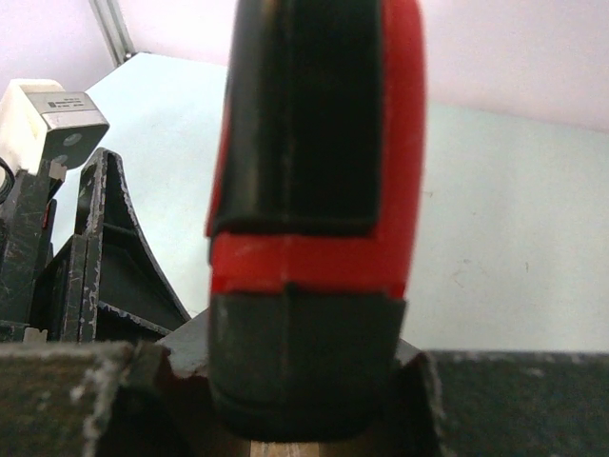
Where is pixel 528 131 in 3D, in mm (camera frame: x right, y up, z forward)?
(268, 116, 502)

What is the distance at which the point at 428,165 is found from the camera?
0.469 meters

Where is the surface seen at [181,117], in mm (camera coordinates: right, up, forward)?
(-169, 152, 553)

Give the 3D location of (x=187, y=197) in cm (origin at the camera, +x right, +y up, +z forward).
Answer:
(-12.9, 3.4, 44.7)

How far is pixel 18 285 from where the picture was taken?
0.134 meters

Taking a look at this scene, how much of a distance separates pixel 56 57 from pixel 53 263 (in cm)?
61.6

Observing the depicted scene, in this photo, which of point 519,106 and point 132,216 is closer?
point 132,216

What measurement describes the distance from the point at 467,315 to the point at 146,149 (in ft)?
1.347

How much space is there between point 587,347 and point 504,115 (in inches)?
12.26

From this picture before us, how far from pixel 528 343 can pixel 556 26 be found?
342mm

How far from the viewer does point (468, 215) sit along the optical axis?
0.417 m

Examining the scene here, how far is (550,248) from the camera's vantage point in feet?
1.267

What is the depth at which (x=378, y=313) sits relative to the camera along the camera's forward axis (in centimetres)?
4.7

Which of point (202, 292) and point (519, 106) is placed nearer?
point (202, 292)

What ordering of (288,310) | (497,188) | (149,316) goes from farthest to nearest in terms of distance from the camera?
(497,188), (149,316), (288,310)

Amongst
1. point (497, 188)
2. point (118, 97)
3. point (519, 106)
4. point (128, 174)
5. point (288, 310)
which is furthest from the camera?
point (118, 97)

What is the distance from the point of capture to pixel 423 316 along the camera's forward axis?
1.127 ft

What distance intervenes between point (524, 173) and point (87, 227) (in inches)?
17.50

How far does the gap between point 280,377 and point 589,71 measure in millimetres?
559

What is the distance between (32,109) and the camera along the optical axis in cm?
19.1

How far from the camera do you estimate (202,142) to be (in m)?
0.514

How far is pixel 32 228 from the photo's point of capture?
0.149m

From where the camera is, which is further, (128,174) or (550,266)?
(128,174)
